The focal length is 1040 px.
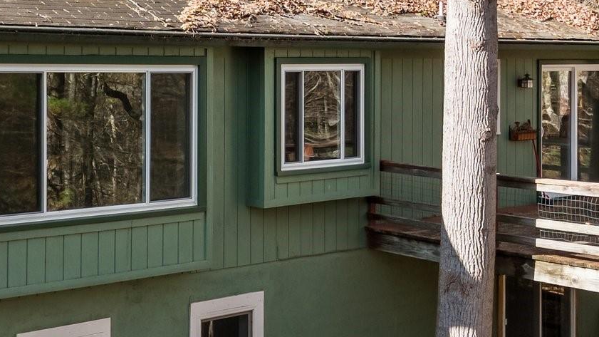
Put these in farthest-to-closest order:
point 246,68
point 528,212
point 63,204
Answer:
point 528,212, point 246,68, point 63,204

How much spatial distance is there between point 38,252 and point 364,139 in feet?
13.4

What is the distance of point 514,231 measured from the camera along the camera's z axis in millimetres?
10322

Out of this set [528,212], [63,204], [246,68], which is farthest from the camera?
[528,212]

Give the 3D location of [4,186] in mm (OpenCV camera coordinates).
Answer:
(-2365, 141, 8199)

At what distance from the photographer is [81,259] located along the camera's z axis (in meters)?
8.62

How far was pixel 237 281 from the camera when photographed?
1015cm

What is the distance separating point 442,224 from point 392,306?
2.38 metres

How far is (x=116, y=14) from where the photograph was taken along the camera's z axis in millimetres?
8945

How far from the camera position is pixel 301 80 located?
10.4m

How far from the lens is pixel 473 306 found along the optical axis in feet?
30.5

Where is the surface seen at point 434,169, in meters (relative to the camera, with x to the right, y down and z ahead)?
(1.38, 0.02, 10.76)

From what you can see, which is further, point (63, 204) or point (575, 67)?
point (575, 67)

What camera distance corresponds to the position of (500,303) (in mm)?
11411

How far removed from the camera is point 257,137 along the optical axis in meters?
10.1

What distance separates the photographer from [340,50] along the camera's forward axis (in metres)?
10.8

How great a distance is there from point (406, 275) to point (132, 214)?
4.06m

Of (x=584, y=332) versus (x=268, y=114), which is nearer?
(x=268, y=114)

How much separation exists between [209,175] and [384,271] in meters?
2.86

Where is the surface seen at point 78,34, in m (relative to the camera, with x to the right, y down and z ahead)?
(-1.77, -1.07, 8.28)

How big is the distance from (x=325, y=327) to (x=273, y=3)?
343 centimetres

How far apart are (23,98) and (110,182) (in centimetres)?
107

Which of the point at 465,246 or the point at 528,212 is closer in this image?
the point at 465,246
